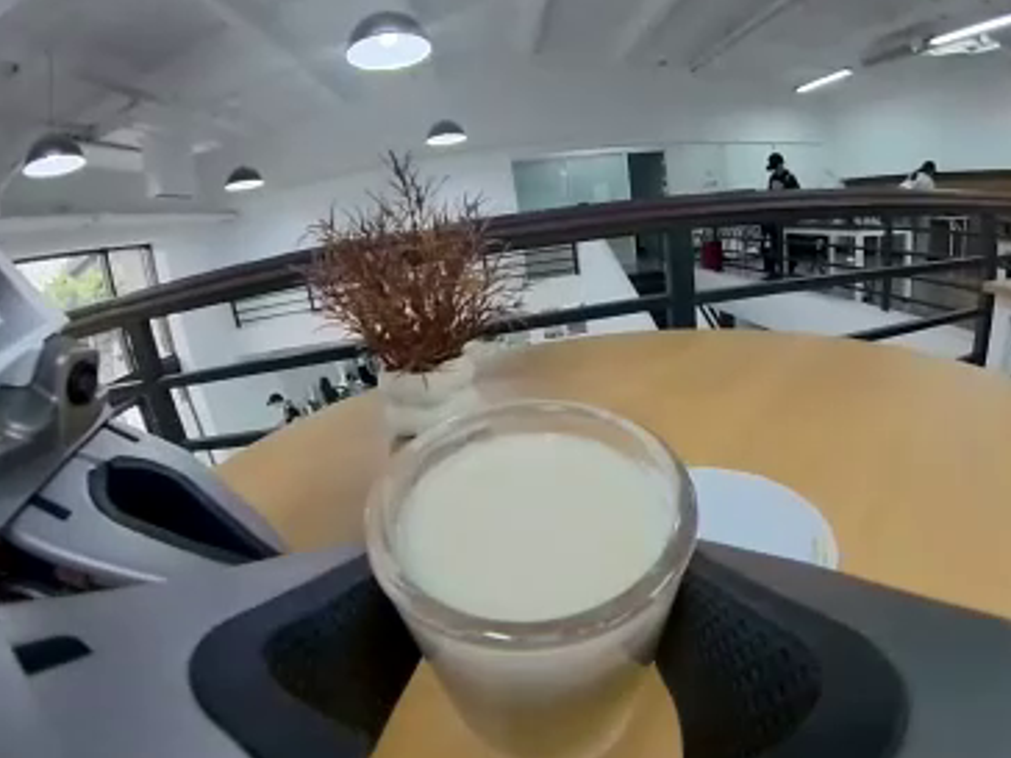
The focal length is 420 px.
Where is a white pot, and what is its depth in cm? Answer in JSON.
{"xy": [418, 398], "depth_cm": 40.8}
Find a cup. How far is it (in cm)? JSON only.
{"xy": [534, 562], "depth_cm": 6.3}
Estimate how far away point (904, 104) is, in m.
3.967
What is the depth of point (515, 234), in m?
0.842
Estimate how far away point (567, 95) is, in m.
5.169
